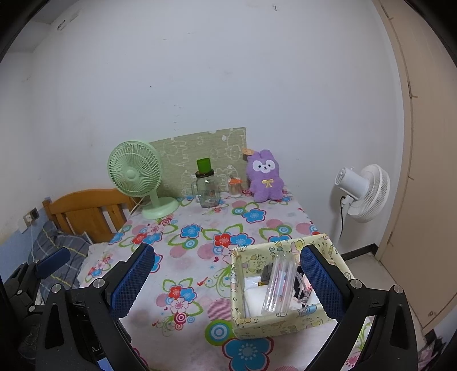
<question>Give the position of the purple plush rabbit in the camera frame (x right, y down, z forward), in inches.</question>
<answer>(5.4, -3.8, 26.3)</answer>
